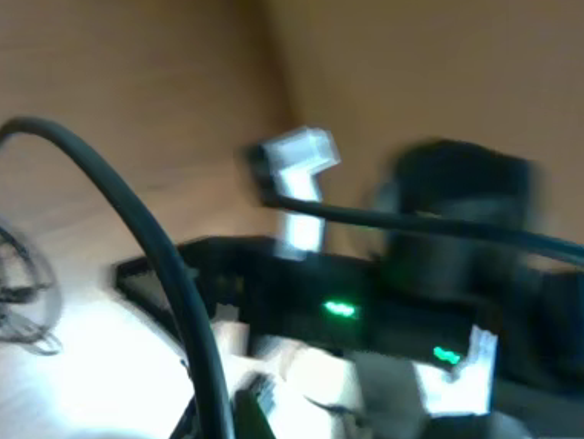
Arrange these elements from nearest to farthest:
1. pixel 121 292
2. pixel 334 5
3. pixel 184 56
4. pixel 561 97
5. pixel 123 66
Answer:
pixel 121 292
pixel 123 66
pixel 184 56
pixel 561 97
pixel 334 5

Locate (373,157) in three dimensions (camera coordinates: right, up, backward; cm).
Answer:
(14.0, 11.0, -91.4)

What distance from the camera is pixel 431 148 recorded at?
10.13 inches

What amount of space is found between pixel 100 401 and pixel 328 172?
2.010 ft

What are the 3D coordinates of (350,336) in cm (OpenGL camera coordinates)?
(3.1, -6.5, -27.9)

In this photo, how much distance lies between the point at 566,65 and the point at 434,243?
25.07 inches

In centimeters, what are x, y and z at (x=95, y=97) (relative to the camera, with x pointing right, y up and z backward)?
(-21.5, 13.4, -52.8)

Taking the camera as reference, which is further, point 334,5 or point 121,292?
point 334,5

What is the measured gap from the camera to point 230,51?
0.78 metres

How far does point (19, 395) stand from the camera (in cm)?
41.3

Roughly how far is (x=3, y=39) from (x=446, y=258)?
0.44 meters

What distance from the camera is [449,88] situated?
823mm

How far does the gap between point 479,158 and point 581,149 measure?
61.9 cm

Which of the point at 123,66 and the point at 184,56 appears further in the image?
the point at 184,56

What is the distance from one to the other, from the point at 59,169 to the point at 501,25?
646mm

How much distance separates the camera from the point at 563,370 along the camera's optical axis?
0.24m

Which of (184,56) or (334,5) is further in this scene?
(334,5)

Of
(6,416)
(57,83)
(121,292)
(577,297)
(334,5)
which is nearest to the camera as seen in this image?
(577,297)

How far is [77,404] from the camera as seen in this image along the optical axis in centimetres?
46.4

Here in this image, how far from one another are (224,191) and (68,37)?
29.4cm

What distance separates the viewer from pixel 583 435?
24.9cm

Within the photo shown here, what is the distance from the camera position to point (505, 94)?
0.79m

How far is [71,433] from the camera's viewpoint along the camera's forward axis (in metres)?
0.45
